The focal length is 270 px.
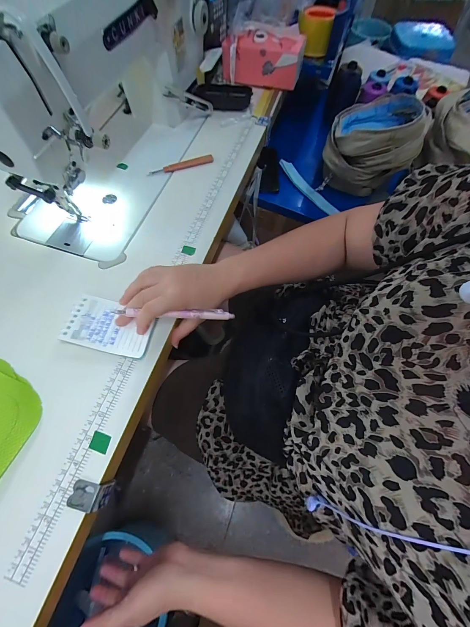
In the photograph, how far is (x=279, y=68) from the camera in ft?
1.888

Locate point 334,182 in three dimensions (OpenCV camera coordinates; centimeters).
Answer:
(25.1, -33.3, 68.2)

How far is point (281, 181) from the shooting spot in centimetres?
72.4

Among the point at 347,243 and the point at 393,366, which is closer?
the point at 393,366

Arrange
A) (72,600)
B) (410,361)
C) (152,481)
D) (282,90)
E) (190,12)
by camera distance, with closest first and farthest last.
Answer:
(410,361)
(190,12)
(282,90)
(72,600)
(152,481)

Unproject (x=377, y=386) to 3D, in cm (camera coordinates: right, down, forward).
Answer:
(12.2, 6.2, 23.0)

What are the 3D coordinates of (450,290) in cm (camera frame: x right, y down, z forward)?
(16.9, -1.8, 21.0)

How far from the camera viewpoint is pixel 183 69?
0.502m

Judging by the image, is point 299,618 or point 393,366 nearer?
point 393,366

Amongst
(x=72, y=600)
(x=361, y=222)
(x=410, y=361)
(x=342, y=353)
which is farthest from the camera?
(x=72, y=600)

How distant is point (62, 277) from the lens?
0.468m

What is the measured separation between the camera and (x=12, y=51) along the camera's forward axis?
0.244 m

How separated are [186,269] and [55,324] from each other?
0.967 ft

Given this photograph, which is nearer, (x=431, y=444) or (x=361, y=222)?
(x=431, y=444)

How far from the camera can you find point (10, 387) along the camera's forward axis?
32.0 centimetres

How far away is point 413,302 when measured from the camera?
22.5 centimetres

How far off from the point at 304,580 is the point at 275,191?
74.1 centimetres

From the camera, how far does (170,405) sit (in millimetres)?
520

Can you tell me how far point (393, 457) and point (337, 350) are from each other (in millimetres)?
113

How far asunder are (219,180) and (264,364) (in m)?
0.338

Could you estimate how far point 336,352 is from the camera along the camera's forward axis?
28.4 centimetres

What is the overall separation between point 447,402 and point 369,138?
0.549 m

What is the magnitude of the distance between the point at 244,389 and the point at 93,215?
0.364 meters
